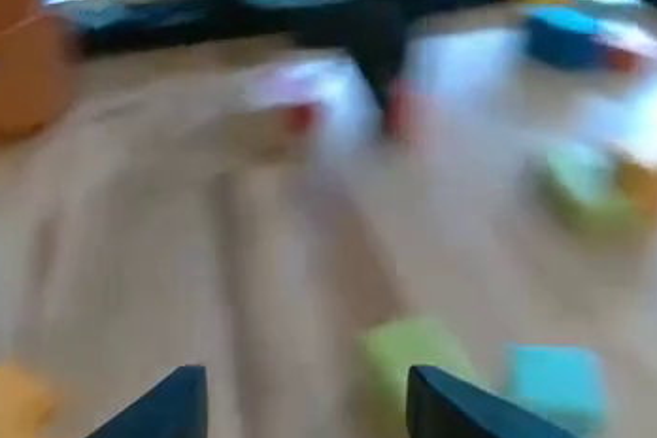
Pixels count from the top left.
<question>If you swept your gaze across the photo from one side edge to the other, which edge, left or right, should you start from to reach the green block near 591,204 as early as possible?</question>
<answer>right</answer>
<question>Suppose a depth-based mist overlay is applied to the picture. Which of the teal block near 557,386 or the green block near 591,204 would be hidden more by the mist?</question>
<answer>the green block</answer>
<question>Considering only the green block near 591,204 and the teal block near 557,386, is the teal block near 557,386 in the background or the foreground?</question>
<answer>the foreground</answer>
